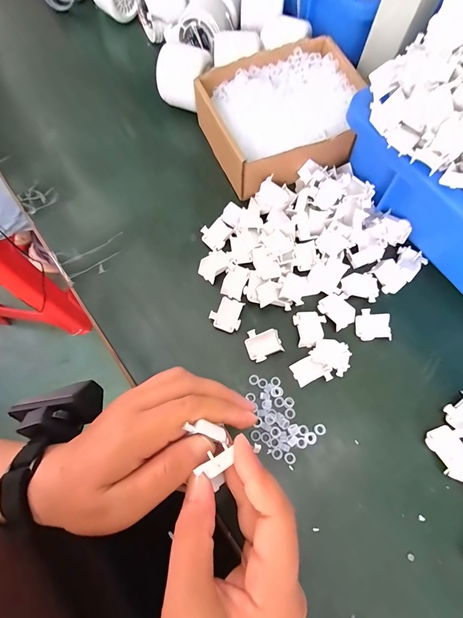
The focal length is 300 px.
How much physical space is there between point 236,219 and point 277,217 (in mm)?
44

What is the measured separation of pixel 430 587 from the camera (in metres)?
0.212

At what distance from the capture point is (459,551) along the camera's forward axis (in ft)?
0.725

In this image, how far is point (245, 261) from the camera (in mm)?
310

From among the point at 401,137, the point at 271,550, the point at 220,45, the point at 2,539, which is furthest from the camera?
the point at 220,45

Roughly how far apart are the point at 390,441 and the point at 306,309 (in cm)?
13.5

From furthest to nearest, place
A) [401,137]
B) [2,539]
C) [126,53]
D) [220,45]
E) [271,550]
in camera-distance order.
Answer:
[126,53]
[220,45]
[401,137]
[2,539]
[271,550]

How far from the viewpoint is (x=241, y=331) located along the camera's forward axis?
287mm

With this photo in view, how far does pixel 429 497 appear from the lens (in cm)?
23.5

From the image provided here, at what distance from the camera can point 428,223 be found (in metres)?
0.289

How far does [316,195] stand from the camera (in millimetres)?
322

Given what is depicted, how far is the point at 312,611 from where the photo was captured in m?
0.206

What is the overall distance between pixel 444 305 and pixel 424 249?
0.058 metres

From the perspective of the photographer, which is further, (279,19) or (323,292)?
(279,19)

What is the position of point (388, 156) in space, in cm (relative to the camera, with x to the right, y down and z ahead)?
(13.6, -13.0, 26.8)

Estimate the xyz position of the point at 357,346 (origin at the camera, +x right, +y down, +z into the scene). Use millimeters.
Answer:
(117, 36, 278)

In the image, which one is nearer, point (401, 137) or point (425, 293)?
point (401, 137)

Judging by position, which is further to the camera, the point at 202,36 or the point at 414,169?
the point at 202,36

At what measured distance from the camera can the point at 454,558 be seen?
8.66 inches

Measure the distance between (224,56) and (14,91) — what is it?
1.863ft

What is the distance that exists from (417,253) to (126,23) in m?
0.518

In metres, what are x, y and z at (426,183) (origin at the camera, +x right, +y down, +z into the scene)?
(0.162, -0.103, 0.256)

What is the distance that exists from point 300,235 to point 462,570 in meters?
0.310
